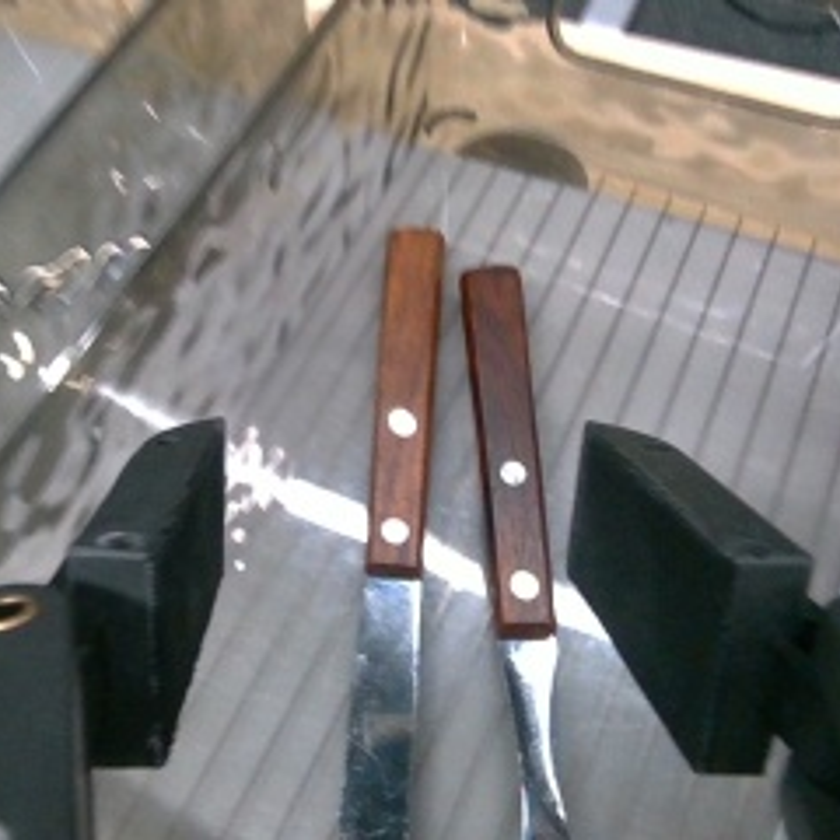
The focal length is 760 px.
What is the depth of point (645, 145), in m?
0.220
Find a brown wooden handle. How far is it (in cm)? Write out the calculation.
Pixel: (519, 575)
Opposite edges: (479, 455), (535, 449)
Size in the image = √((535 − 479)² + (455 − 449)²) = 56 px
Actual size ≈ 1.3 cm
Distance from the camera = focal length × actual size / size in the image = 760 × 1.3 / 56 = 17.6 cm
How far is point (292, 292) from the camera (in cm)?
20.4
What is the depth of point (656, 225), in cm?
22.0
